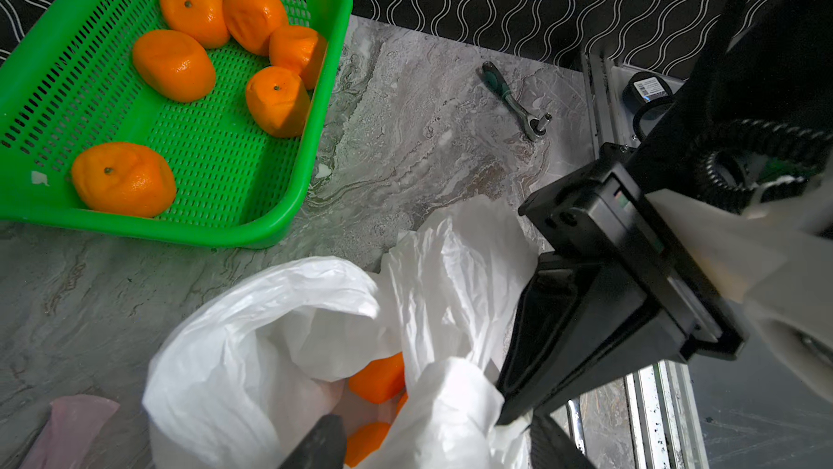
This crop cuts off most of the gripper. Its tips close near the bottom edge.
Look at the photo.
The white bag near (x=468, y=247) within 0.16 m of the fingers' ends? Format: JSON
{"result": true}
